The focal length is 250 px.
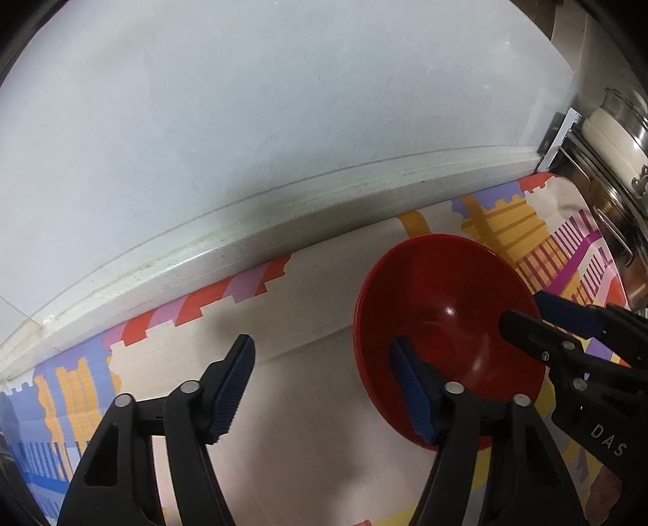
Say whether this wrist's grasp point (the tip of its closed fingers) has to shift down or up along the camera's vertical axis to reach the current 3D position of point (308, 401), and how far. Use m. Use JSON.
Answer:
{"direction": "down", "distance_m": 0.045}

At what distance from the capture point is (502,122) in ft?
0.614

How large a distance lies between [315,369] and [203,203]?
0.127 metres

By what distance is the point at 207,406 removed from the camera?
0.219 ft

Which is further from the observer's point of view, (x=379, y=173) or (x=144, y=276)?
(x=379, y=173)

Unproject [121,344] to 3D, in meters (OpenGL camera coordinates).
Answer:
(-0.160, -0.056, -0.145)

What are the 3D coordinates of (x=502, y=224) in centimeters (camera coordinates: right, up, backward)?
(20.4, 5.7, -22.4)

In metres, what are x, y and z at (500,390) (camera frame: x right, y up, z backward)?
(0.107, -0.069, -0.109)

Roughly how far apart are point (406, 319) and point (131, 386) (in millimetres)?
207

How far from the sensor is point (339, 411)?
0.462 feet

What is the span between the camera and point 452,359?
5.70 inches

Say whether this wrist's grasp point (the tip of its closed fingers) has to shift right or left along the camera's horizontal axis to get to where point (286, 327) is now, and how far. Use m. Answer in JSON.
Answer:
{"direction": "left", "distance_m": 0.023}

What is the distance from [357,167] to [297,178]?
47 millimetres

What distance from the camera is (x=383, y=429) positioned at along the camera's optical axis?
0.135m

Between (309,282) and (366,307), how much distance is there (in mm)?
68

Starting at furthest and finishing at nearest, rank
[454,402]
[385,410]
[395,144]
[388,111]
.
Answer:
[395,144]
[388,111]
[385,410]
[454,402]

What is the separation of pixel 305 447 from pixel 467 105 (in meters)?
0.292

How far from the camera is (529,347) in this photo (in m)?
0.085

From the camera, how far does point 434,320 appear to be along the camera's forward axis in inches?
6.10

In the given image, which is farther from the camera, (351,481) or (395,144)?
(395,144)

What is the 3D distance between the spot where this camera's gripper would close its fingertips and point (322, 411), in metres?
0.052

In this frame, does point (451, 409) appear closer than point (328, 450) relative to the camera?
Yes

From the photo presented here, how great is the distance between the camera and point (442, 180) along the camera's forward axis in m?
0.205

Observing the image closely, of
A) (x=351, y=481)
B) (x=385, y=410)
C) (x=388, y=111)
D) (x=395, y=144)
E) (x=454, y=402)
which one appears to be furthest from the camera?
(x=395, y=144)

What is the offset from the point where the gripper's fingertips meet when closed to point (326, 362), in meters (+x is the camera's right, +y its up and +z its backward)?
(0.003, -0.022, -0.025)

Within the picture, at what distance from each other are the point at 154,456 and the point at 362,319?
0.582 ft

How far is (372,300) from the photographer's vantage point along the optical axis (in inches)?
4.81
